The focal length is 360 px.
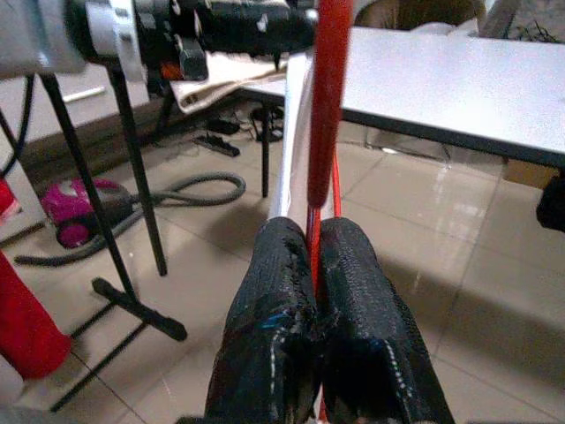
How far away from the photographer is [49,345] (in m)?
0.782

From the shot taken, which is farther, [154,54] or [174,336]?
[174,336]

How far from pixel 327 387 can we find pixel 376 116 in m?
0.444

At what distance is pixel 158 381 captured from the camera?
2.906ft

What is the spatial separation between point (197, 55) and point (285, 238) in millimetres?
207

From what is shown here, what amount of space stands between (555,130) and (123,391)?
101.3 centimetres

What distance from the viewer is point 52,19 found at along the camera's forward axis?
0.213 m

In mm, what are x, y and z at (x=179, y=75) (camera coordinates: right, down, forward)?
(-74, -95, 252)

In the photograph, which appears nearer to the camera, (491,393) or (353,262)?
(353,262)

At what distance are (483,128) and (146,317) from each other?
3.097ft

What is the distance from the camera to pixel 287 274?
0.213 feet

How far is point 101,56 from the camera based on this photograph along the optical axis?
0.234 meters

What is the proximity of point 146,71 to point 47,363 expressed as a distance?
833mm

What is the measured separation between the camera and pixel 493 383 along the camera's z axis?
86.2cm

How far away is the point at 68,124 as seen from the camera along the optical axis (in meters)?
0.731

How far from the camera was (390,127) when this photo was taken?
46.1cm

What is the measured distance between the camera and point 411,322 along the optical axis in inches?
2.63

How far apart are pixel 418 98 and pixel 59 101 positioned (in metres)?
0.679

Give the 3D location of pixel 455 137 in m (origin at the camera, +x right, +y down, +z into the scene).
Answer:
(0.206, -0.085, 0.418)

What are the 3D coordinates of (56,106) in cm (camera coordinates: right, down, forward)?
(-45.5, -20.5, 70.4)

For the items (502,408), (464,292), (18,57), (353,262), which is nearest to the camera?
(353,262)

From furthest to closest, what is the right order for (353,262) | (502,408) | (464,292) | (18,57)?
(464,292) > (502,408) > (18,57) > (353,262)

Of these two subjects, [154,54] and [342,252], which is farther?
[154,54]
